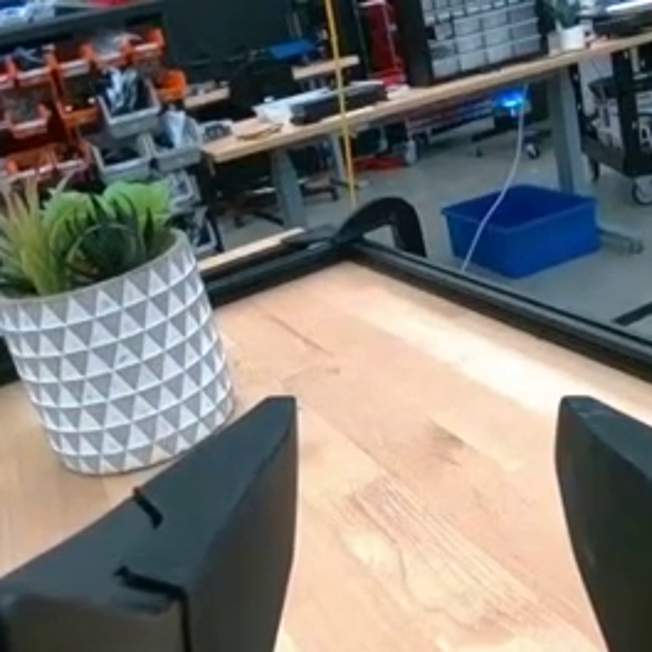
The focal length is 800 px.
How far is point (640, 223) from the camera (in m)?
3.02
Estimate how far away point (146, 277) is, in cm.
47.3
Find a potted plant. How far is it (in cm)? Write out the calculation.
Pixel: (100, 290)
Edges: (12, 358), (199, 272)
Apparent size = √((199 − 12)² + (358 − 272)²) = 206 px
Real size ≈ 12.4 cm
Distance from the camera = focal length × real size / apparent size = 800 × 12.4 / 206 = 48.2 cm
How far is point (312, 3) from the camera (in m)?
3.64
